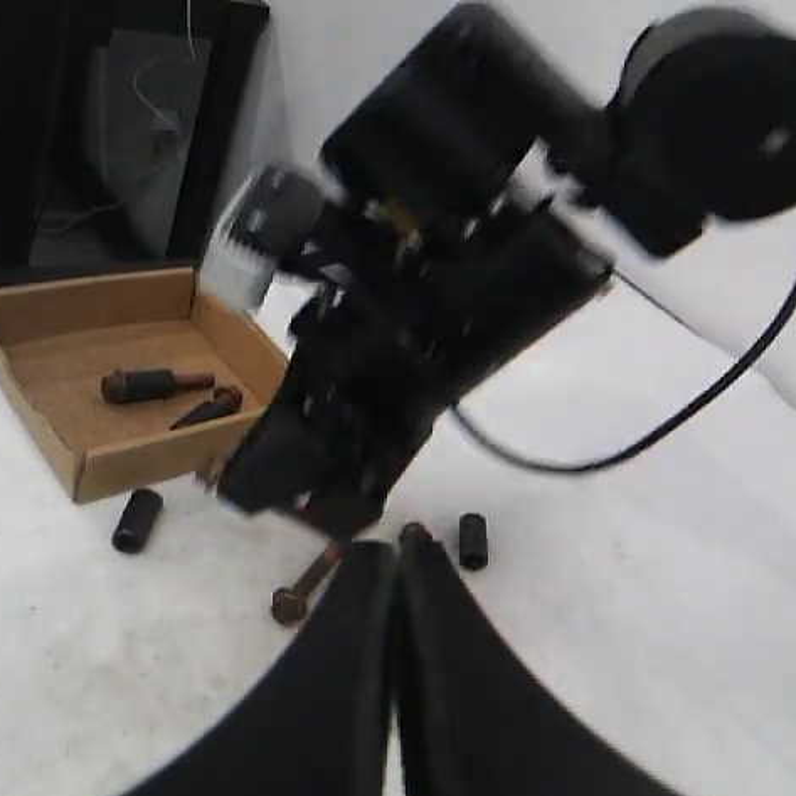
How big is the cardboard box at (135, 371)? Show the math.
Physical size ≈ 16.6 cm
Edges: (12, 403), (266, 337)
Size in pixels = √((266 − 12)² + (403 − 337)²) = 262 px
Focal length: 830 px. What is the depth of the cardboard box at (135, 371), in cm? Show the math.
Depth = focal length × physical size ÷ size in pixels = 830 × 16.6 ÷ 262 = 52.6 cm
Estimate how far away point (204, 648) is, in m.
0.402
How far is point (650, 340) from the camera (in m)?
0.850
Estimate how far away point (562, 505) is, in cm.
58.2
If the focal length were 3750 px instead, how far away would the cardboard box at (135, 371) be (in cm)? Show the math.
Depth = focal length × physical size ÷ size in pixels = 3750 × 16.6 ÷ 262 = 237.6 cm
